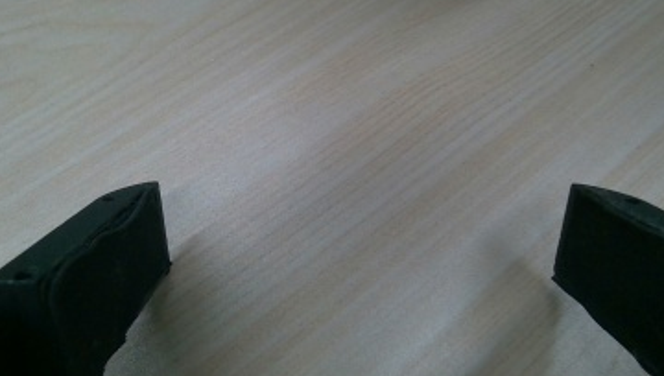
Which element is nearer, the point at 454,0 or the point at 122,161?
the point at 122,161

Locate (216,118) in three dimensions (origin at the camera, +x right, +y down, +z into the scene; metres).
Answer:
(-0.034, -0.021, 0.118)

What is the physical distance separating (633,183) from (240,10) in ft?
0.439

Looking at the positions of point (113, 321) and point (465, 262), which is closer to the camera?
point (113, 321)

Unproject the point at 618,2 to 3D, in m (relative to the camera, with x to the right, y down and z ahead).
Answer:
(0.105, -0.068, 0.145)

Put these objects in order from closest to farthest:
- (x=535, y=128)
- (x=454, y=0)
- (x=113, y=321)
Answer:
(x=113, y=321) → (x=535, y=128) → (x=454, y=0)

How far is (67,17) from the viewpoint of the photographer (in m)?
0.133

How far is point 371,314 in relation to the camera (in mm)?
96

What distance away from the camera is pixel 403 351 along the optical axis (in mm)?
92

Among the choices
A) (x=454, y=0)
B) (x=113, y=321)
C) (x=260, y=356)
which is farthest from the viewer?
(x=454, y=0)

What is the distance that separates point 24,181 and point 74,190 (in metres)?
0.015

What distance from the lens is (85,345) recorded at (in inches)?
2.41

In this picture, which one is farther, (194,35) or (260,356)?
(194,35)

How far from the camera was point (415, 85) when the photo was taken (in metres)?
0.125

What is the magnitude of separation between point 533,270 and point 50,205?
4.98 inches

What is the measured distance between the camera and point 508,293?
9.9cm

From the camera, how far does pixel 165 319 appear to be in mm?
93

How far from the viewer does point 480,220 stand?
4.21 inches

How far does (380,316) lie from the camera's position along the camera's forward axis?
96 mm

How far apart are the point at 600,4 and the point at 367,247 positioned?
12.8cm

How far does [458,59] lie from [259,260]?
90mm

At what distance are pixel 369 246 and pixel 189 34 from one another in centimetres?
9.2

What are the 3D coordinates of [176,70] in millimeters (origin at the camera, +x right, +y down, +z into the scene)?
(-50, -37, 125)
